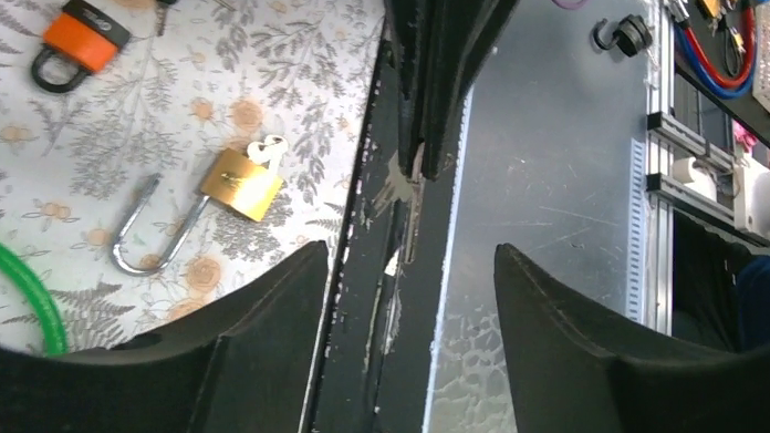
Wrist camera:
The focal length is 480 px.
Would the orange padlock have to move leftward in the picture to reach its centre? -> No.
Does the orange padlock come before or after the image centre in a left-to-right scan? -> Before.
